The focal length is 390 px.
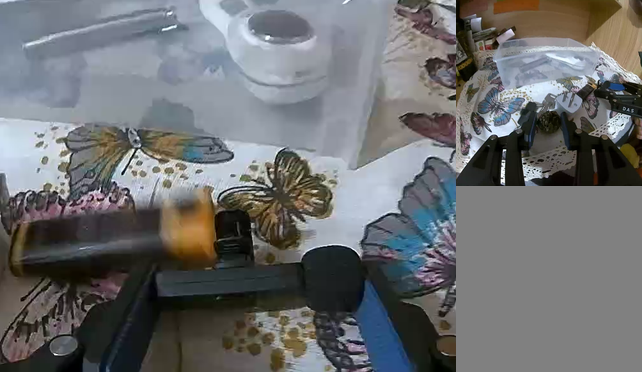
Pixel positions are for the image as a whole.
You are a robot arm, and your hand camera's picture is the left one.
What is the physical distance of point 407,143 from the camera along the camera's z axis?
162mm

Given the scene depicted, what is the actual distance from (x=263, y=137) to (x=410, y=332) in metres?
0.105

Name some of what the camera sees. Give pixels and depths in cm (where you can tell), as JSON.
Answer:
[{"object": "grey metal rod", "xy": [104, 33], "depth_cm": 13.8}, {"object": "white round clip lens", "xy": [277, 45], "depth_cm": 12.7}, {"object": "clear plastic box", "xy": [354, 106]}]

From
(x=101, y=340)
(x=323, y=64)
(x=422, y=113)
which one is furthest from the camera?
(x=422, y=113)

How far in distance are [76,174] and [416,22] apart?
0.781 ft

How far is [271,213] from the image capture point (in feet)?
0.470

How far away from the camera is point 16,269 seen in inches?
4.91

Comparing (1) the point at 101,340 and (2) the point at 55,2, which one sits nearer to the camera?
(1) the point at 101,340

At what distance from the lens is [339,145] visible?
156 millimetres

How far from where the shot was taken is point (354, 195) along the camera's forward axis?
14.7 centimetres

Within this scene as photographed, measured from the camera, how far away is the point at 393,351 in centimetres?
7.5

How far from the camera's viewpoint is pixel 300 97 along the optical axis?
143mm

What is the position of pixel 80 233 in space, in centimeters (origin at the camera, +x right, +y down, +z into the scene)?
(-5.1, 1.6, 12.8)

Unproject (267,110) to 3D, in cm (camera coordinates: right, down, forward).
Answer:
(1.5, -2.9, 15.1)

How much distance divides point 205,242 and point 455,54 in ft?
0.662

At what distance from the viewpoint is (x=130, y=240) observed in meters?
0.124

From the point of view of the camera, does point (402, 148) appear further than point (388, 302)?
Yes

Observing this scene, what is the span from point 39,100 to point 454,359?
19.4cm
